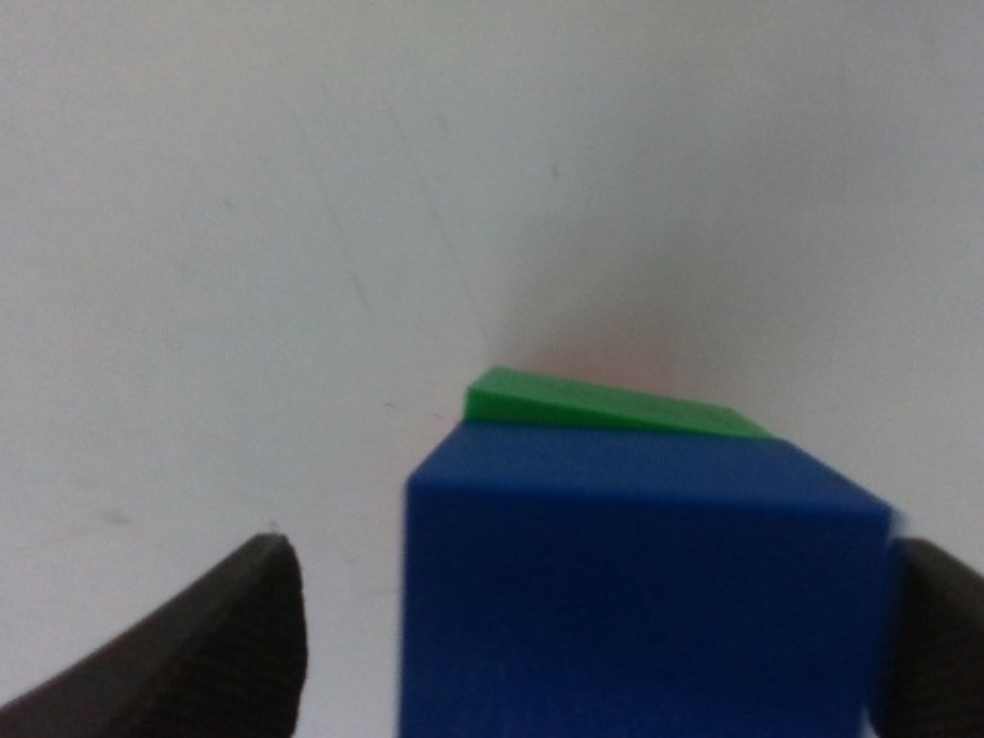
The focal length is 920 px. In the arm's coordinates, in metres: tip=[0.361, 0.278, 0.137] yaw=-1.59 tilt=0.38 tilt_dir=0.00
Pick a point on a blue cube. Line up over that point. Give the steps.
Blue cube: pixel (644, 597)
Where the gripper would land: (572, 607)
Error right in the picture ≈ 0.010 m
Error up in the picture ≈ 0.001 m
Picture right, in the arm's axes = (cos(yaw), sin(yaw)) = (cos(-1.59), sin(-1.59)) = (-0.019, -1.000)
Picture up, in the arm's axes = (-sin(yaw), cos(yaw)) = (1.000, -0.019)
Move = error right × picture right + error up × picture up = 0.010 × (-0.019, -1.000) + 0.001 × (1.000, -0.019) = (0.001, -0.010) m
Goal = tip + move = (0.361, 0.278) + (0.001, -0.010) = (0.362, 0.268) m
Distance to move = √(0.001² + (-0.010)²) = 0.010 m
Lined up to begin with (within 0.02 m)? 0.010 < 0.02, so yes
